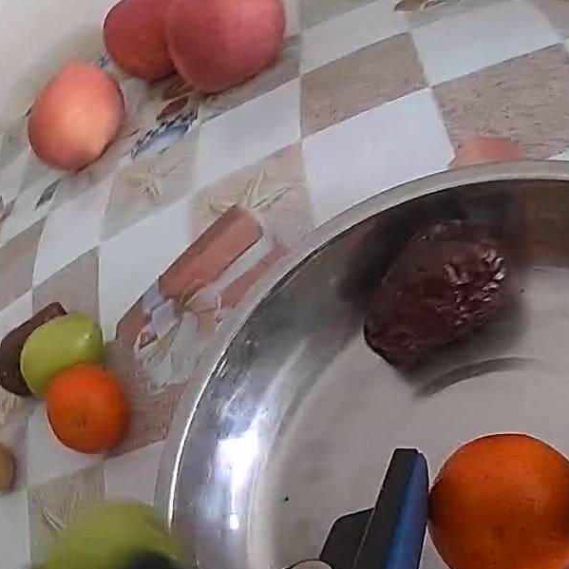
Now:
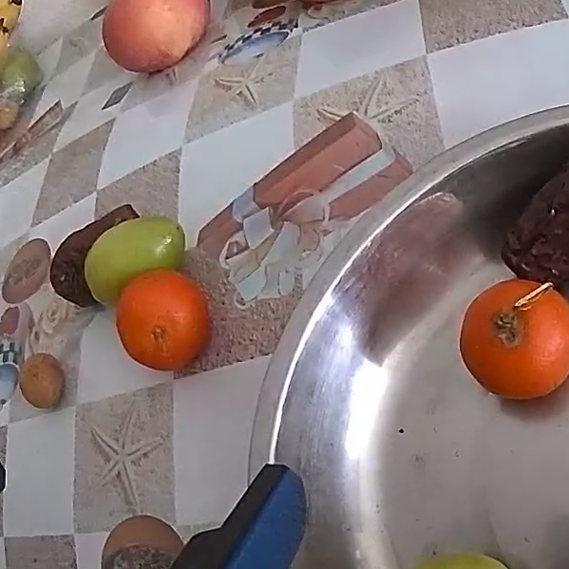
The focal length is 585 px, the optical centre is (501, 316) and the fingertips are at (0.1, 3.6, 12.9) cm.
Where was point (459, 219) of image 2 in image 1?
[322, 302]
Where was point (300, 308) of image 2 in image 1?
[184, 398]
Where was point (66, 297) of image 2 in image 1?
[9, 390]
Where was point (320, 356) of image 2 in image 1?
[206, 439]
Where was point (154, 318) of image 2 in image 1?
[75, 410]
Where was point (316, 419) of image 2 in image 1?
[208, 495]
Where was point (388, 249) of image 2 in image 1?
[258, 336]
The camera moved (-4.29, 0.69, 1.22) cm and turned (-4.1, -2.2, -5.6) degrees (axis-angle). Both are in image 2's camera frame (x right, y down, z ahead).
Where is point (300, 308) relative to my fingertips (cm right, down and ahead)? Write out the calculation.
In image 1: (184, 398)
Lens distortion: too large to triangulate
Depth ≈ 17.9 cm
Right of the camera ≈ -6.4 cm
Down from the camera ≈ -0.3 cm
Offset = (right, down, depth) - fingertips = (-6.4, -0.3, 17.9) - (0.1, 3.6, 12.9) = (-6.5, -3.9, 5.0) cm
If I closed now, would that point be between the fingertips? no
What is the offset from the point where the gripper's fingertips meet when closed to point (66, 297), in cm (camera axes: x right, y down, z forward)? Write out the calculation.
In image 1: (9, 390)
Lens distortion: too large to triangulate
Depth ≈ 22.2 cm
Right of the camera ≈ -20.7 cm
Down from the camera ≈ -0.9 cm
Offset = (right, down, depth) - fingertips = (-20.7, -0.9, 22.2) - (0.1, 3.6, 12.9) = (-20.8, -4.5, 9.3) cm
If I closed now, would that point be between the fingertips? no
